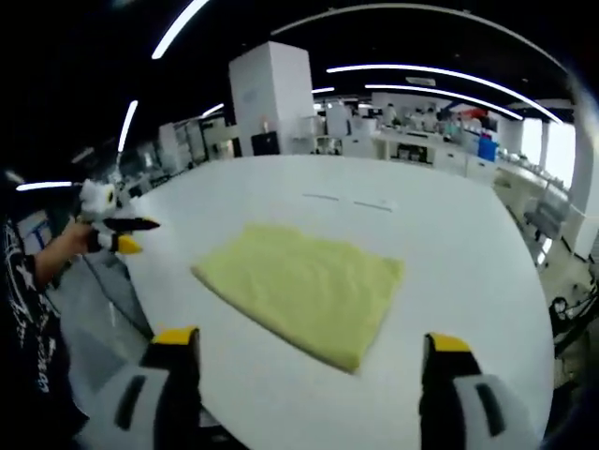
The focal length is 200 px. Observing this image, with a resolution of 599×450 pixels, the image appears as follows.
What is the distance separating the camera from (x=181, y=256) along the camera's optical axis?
41.7 cm

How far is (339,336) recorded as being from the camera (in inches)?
9.18

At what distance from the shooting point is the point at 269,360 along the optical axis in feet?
0.700

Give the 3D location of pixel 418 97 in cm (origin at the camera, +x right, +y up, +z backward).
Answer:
(339.9, 441.2, -411.7)

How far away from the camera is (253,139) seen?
2.313 meters

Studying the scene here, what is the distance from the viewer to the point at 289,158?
1.183 meters

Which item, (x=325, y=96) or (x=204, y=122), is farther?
(x=325, y=96)

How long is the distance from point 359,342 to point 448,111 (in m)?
5.744

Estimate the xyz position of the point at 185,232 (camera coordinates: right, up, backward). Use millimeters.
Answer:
(-375, 26, -519)

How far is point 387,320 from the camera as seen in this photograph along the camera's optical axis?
244mm

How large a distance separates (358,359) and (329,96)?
6.975 meters

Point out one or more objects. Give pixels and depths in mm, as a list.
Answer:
- garment (301, 288): 311 mm
- table (468, 244): 348 mm

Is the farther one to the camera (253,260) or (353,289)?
(253,260)

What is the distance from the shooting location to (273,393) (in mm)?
176

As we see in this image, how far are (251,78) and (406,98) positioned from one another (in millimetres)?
4994

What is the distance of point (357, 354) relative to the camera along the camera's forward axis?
0.682 feet

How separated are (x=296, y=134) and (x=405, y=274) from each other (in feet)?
8.991

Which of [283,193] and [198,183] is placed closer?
[283,193]
